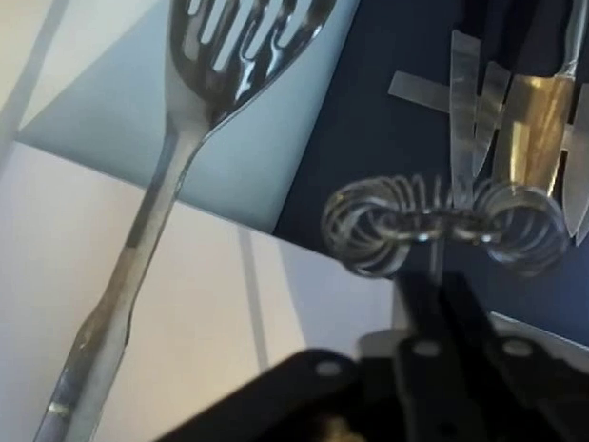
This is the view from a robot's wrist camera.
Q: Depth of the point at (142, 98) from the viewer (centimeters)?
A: 46.5 centimeters
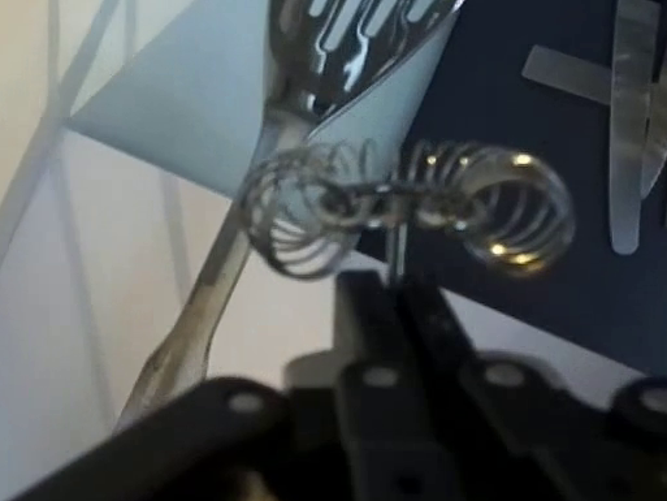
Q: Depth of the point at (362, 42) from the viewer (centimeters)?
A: 31.6 centimeters
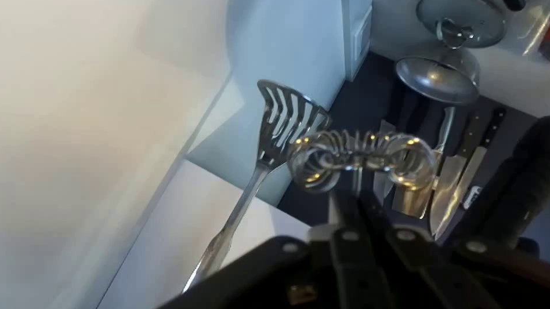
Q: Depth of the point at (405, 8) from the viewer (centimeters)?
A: 89.8 centimeters
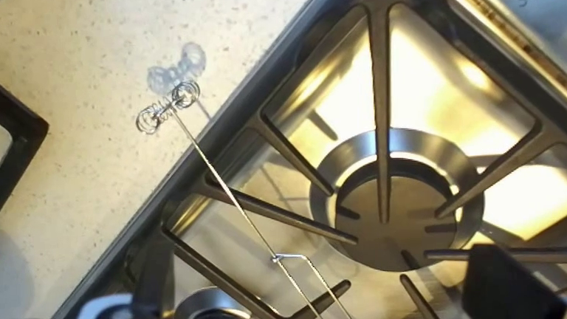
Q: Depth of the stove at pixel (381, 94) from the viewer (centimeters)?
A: 34.6 centimeters
